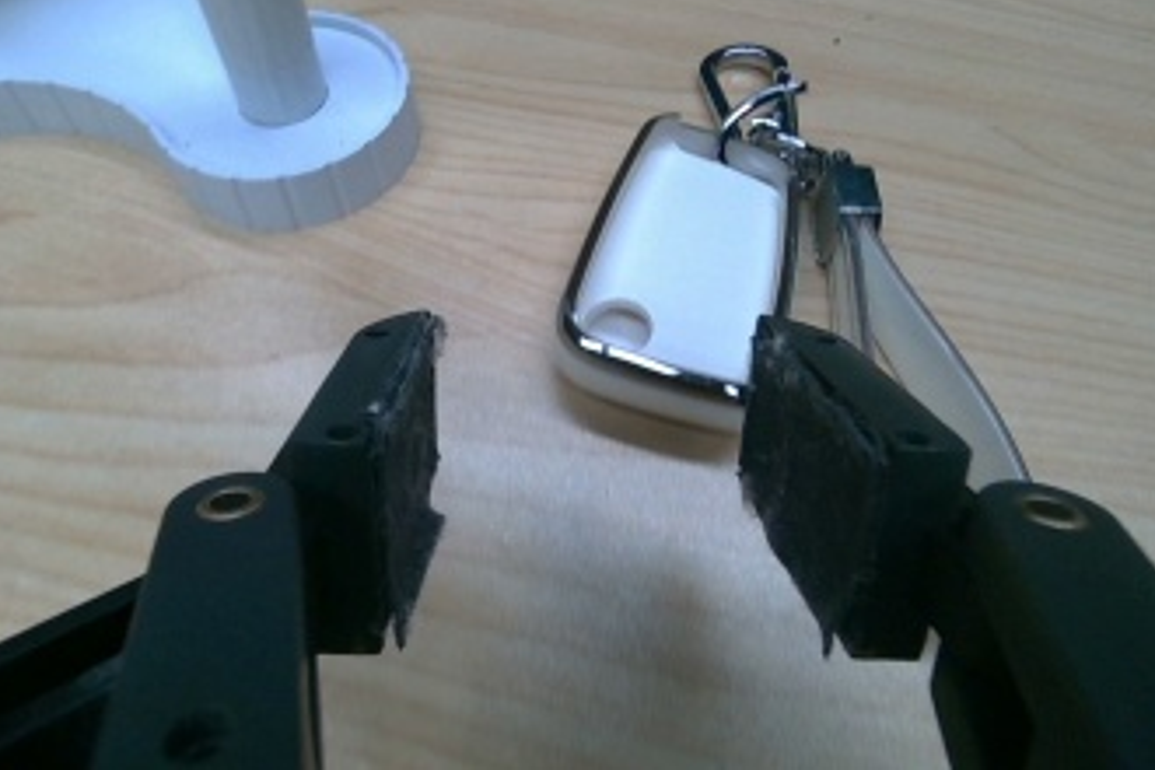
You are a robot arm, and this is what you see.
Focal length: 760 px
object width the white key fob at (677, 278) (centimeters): 4.0
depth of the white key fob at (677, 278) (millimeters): 145
